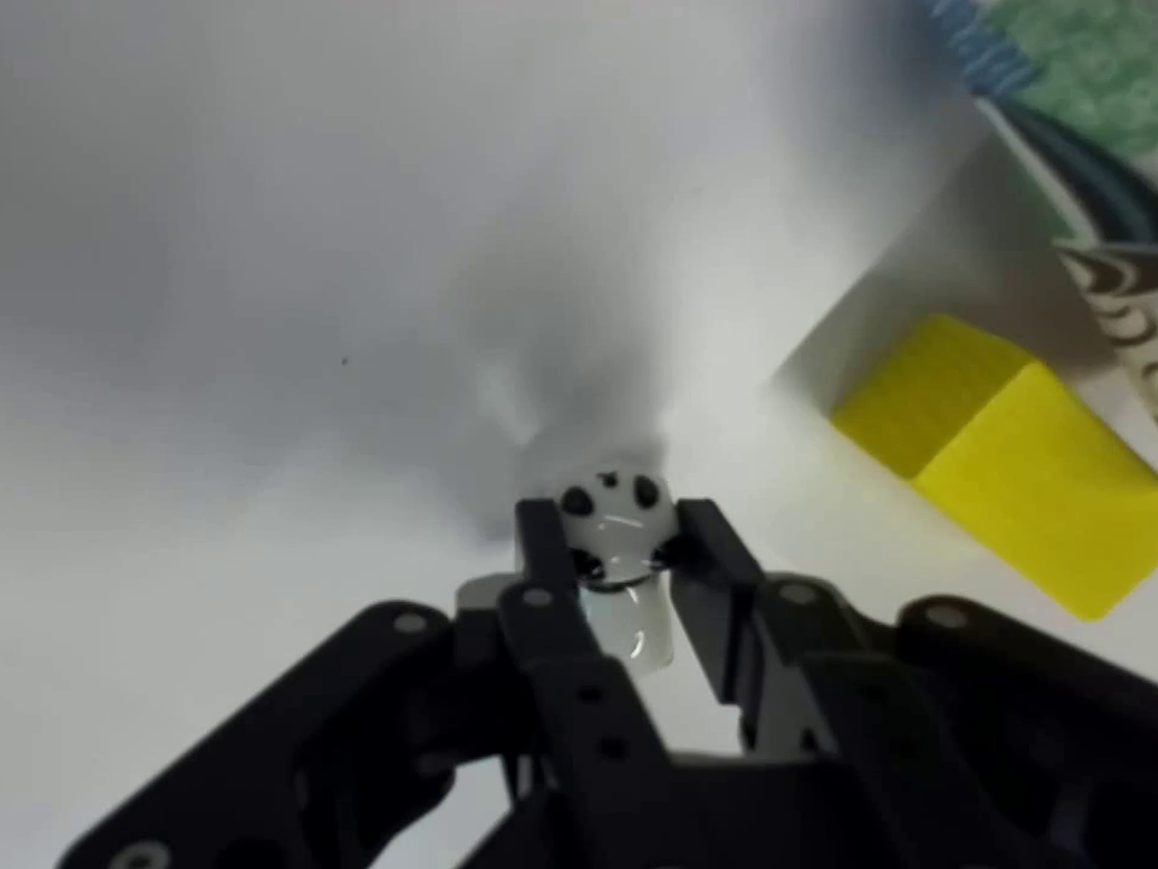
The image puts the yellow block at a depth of 15.4 cm.
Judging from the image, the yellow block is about 6.4 cm long.
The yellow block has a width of 2.9 cm.
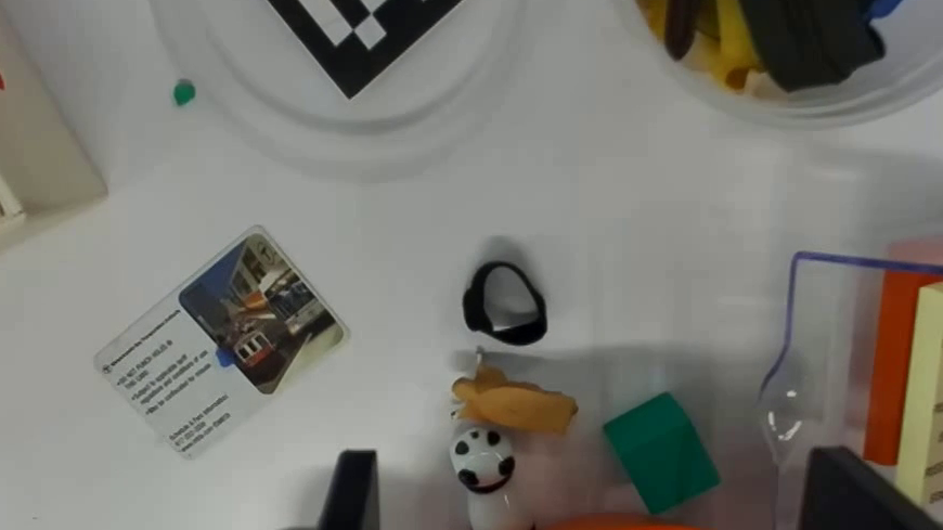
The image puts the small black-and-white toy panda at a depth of 30.1 cm.
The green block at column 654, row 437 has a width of 2.9 cm.
